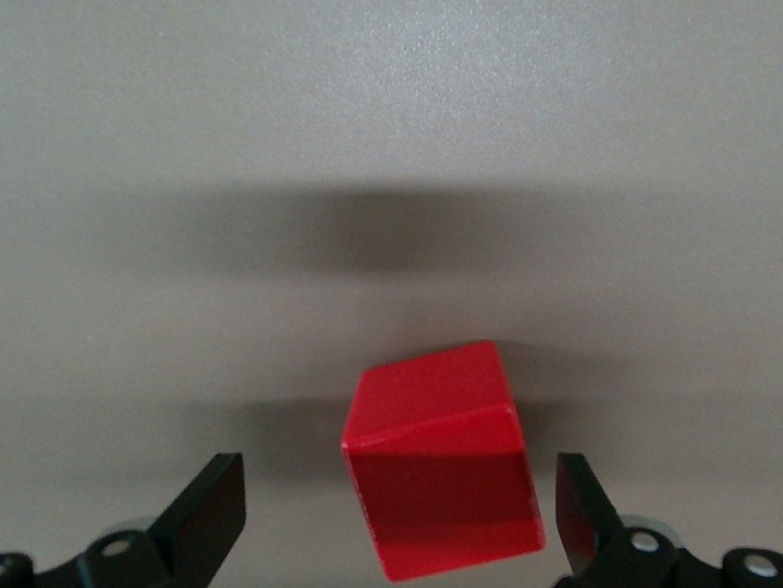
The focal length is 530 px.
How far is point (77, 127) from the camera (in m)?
0.165
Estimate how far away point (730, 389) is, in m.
0.191
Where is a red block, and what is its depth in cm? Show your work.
Position in the image: (432, 438)
Edges: (355, 483), (523, 442)
Size in pixels = √((523 - 355)² + (483 - 442)²) = 173 px
Actual size ≈ 4.9 cm
Distance from the camera = focal length · actual size / size in pixels = 530 · 4.9 / 173 = 15.0 cm
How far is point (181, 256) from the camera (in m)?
0.176
